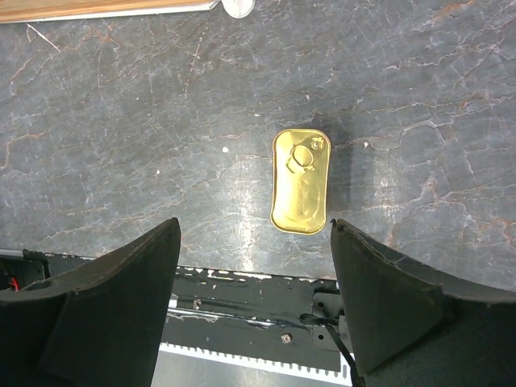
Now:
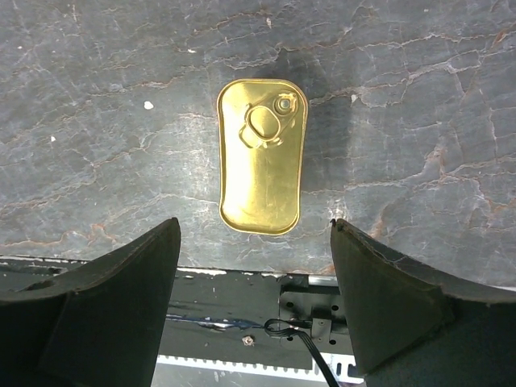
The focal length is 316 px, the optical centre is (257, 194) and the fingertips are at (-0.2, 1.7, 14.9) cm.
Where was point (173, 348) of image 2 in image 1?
[224, 345]
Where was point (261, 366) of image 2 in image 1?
[296, 366]
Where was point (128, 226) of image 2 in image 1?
[200, 237]
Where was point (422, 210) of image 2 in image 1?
[423, 227]
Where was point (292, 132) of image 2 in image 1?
[320, 162]
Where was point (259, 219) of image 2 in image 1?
[298, 223]
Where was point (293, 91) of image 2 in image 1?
[321, 136]
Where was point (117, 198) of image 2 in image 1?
[195, 215]
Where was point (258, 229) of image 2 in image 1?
[297, 230]
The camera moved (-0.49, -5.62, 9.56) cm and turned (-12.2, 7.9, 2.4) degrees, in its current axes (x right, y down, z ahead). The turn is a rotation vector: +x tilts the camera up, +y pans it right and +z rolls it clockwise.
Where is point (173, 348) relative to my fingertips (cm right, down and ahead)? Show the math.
Match in image 1: (224, 345)
Lens distortion: small
Without the rotation = (224, 345) rotated by (12.2, -7.9, -2.4) degrees = (188, 273)
Parallax in y = 273 - 348 = -75 px
Pixels from centre = 273 - 194 = 79 px
Depth = (focal length * move down - pixels from centre * move ahead) / parallax = (316 * (-5.62) - 79 * 9.56) / (-75) = (-1775.92 - 755.24) / (-75) = -2531.16 / (-75) = 33.7 cm
Right of the camera ~ -9.0 cm
Down from the camera ~ 16.6 cm
Offset = (right, down, depth) - fingertips = (-9.0, 16.6, 33.7) - (-0.2, 1.7, 14.9) = (-8.8, 14.9, 18.8) cm
Would closing now pinch that exact spot? no
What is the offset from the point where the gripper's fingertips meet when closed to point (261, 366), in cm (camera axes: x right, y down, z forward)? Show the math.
Match in image 1: (296, 366)
Lens distortion: small
Without the rotation = (296, 366) rotated by (12.2, -7.9, -2.4) degrees = (256, 285)
Parallax in y = 285 - 366 = -81 px
Pixels from centre = 285 - 194 = 91 px
Depth = (focal length * move down - pixels from centre * move ahead) / parallax = (316 * (-5.62) - 91 * 9.56) / (-81) = (-1775.92 - 869.96) / (-81) = -2645.88 / (-81) = 32.7 cm
Right of the camera ~ 0.4 cm
Down from the camera ~ 18.0 cm
Offset = (right, down, depth) - fingertips = (0.4, 18.0, 32.7) - (-0.2, 1.7, 14.9) = (0.6, 16.3, 17.8) cm
Would closing now pinch that exact spot? no
